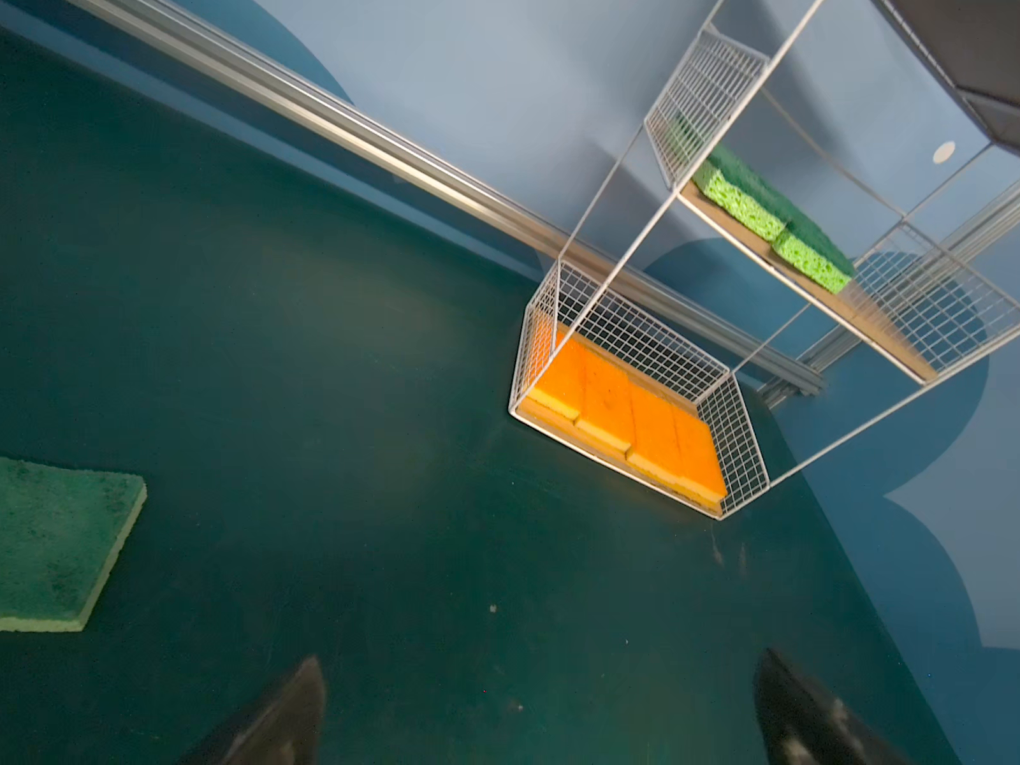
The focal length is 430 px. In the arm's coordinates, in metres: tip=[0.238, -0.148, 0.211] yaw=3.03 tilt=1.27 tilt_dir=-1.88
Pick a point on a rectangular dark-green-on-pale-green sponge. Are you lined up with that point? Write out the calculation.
Rectangular dark-green-on-pale-green sponge: at (44, 540)
Spot straight below the gripper: (338, 747)
Error right in the picture ≈ -0.155 m
Error up in the picture ≈ 0.065 m
Picture right, in the arm's axes = (cos(yaw), sin(yaw)) = (cos(3.03), sin(3.03)) = (-0.994, 0.111)
Picture up, in the arm's axes = (-sin(yaw), cos(yaw)) = (-0.111, -0.994)
Move = error right × picture right + error up × picture up = -0.155 × (-0.994, 0.111) + 0.065 × (-0.111, -0.994) = (0.147, -0.082) m
Target = tip + move = (0.238, -0.148) + (0.147, -0.082) = (0.385, -0.230) m
Length of the move = √(0.147² + (-0.082)²) = 0.168 m
Lined up (within 0.02 m)? 0.168 ≥ 0.02, so no
